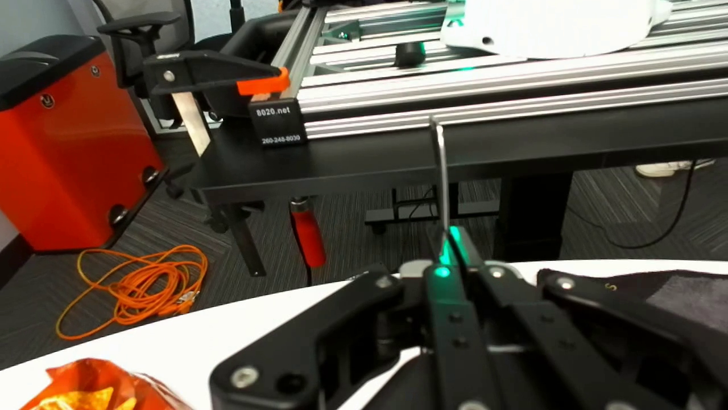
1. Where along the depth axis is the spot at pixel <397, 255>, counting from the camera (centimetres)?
138.0
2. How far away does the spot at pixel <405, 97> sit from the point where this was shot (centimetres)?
31.1
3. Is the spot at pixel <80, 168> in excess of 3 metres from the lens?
No.
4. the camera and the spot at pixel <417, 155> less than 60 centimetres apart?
Yes.
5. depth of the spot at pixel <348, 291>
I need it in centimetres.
11.6
